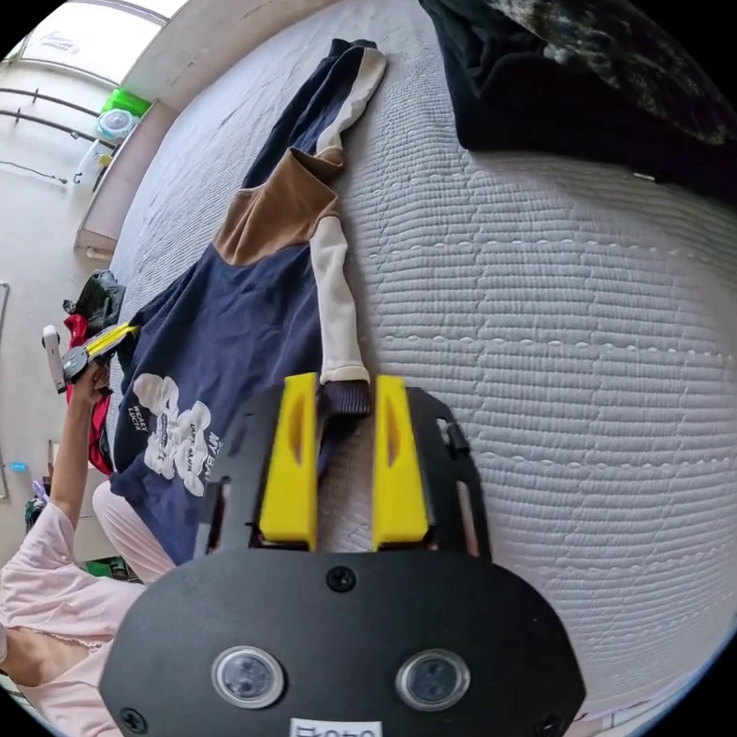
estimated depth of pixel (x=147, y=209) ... 618 millimeters
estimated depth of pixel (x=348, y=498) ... 170 millimeters
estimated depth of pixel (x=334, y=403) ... 150 millimeters
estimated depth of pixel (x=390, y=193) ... 186 millimeters
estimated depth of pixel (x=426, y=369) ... 159 millimeters
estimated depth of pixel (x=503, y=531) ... 124 millimeters
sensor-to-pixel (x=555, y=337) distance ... 128 millimeters
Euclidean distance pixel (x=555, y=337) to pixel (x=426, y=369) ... 79 millimeters
